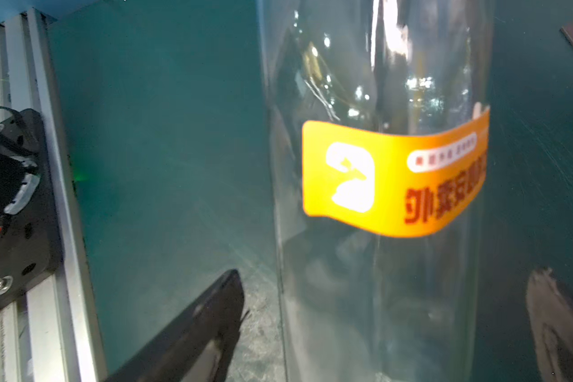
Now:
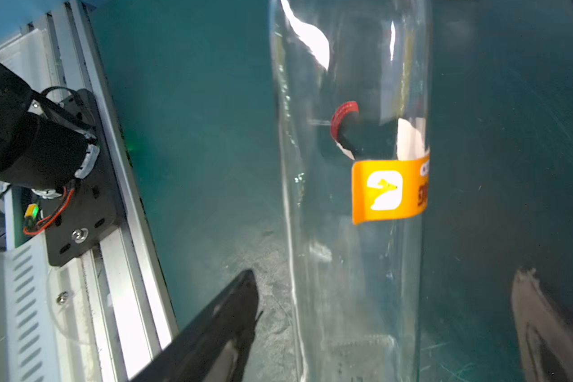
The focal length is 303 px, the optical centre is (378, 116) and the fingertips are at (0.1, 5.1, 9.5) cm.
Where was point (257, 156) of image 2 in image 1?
[223, 190]
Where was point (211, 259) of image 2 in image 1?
[160, 313]
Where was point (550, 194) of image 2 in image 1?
[547, 237]
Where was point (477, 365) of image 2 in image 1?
out of view
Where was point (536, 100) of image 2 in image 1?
[528, 133]
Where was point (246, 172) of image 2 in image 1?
[209, 208]
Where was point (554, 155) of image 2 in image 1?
[549, 193]
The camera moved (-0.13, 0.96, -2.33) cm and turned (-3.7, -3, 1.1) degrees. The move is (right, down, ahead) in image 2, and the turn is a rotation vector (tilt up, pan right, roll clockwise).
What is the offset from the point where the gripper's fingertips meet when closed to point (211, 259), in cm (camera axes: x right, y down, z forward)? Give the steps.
Same point in image 1: (160, 313)
Lens distortion: small
Without the rotation = (160, 313) rotated by (3.7, 3, -1.1) degrees = (194, 284)
Disparity in y = 284 - 259 = 25 px
Pixels from centre = 284 - 116 = 168 px
Depth = (focal length * move down - pixels from centre * move ahead) / disparity = (303 * 0.96 - 168 * (-2.33)) / 25 = (290.88 - (-391.44)) / 25 = 682.32 / 25 = 27.3 cm
Right of the camera ≈ -15.1 cm
Down from the camera ≈ 12.1 cm
Offset = (right, down, depth) - fingertips = (-15.1, 12.1, 27.3) - (0.1, 5.1, 9.5) = (-15.2, 7.0, 17.8) cm
Would the fingertips close on that exact spot? no
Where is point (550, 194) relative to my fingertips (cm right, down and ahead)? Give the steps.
Same point in image 1: (547, 237)
Lens distortion: small, but non-square pixels can throw off triangulation
Depth by eye ≈ 26.3 cm
Right of the camera ≈ 15.0 cm
Down from the camera ≈ 6.3 cm
Offset = (right, down, depth) - fingertips = (15.0, 6.3, 26.3) - (0.1, 5.1, 9.5) = (14.9, 1.2, 16.8) cm
Would the fingertips close on that exact spot? no
